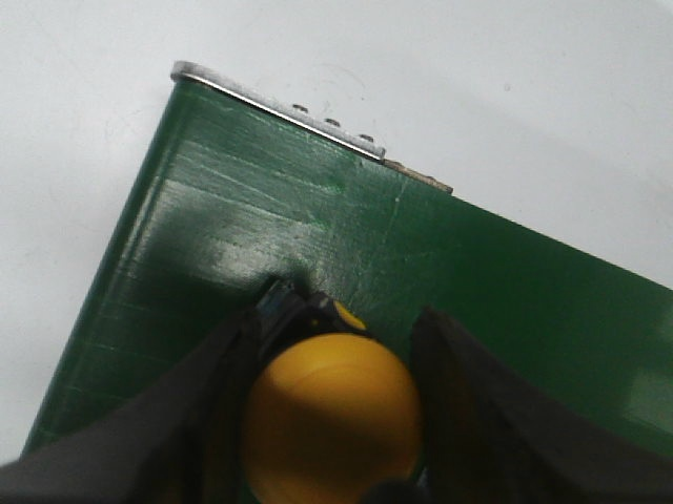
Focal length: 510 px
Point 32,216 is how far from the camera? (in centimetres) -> approximately 22.9 cm
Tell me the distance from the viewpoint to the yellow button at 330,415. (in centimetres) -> approximately 10.7 cm
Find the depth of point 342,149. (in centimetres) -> approximately 19.4 cm
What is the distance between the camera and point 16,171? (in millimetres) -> approximately 227 mm
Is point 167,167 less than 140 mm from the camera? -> nope
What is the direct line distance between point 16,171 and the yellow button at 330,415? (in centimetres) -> approximately 19.5 cm
